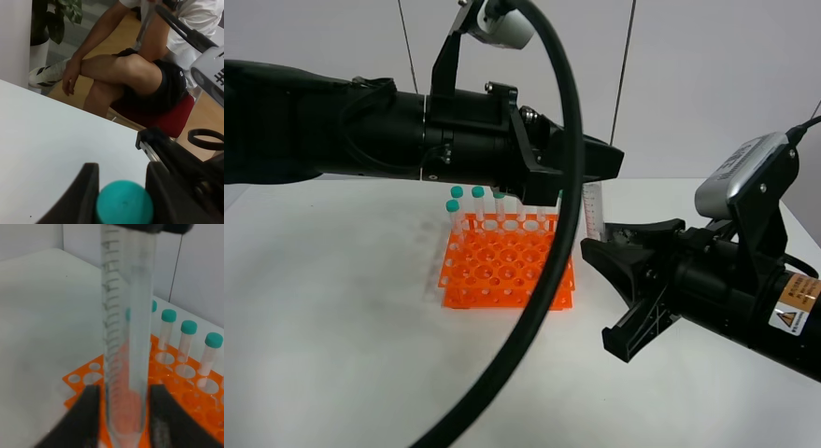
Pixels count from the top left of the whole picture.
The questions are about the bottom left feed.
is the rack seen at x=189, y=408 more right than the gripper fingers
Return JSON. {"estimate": true}
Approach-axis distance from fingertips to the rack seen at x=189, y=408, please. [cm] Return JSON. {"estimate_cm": 20.2}
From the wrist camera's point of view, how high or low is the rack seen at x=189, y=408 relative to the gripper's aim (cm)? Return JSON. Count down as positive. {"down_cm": 15.3}
